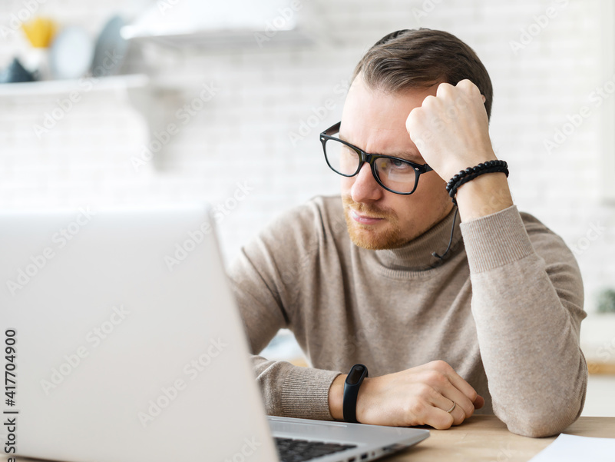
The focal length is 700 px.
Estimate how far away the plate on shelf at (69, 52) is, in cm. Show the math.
Endpoints: (71, 26), (71, 78)
Real size ≈ 24.5 cm
Size in the image = 78 − 26 = 52 px
Distance = focal length × real size / size in the image = 700 × 24.5 / 52 = 329.8 cm
